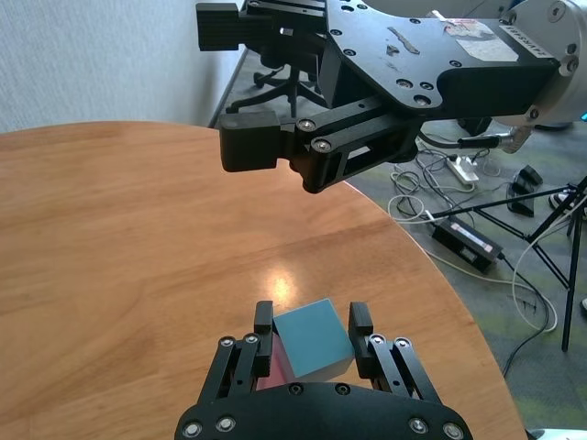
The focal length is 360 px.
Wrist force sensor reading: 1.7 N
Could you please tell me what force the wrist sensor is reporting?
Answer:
The wrist sensor is reporting a force of 1.7 N.
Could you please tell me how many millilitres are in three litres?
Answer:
3,000 millilitres
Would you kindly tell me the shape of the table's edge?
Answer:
Curved and rounded
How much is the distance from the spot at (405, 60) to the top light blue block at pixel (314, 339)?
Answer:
That's roughly 125 millimetres.
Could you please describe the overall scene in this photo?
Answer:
Two black robotic grippers are seen over a wooden table with a curved edge, and the nearer one has a small cube with a blue-green face between its fingers. Beyond the table, a grey floor holds tangled cables, a power adapter, the legs of a black stand and the base of a wheeled chair.
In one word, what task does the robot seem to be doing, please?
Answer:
Grasping
